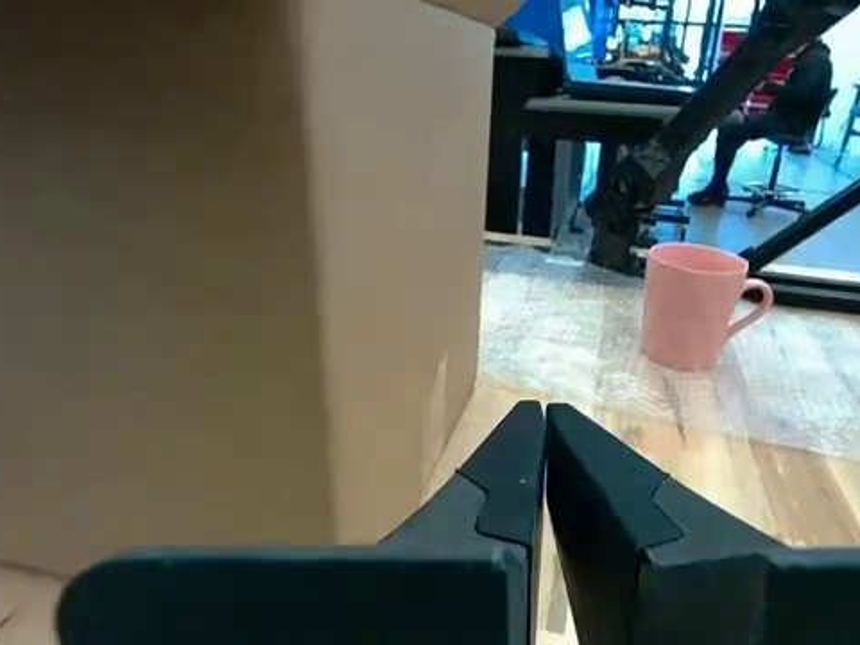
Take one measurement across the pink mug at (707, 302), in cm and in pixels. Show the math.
True size ≈ 11.3 cm
Endpoints: (702, 369), (712, 248)
Apparent size = √((712 - 702)² + (369 - 248)²) = 121 px
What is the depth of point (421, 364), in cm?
30.2
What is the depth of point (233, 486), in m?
0.219
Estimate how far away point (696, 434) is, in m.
0.425
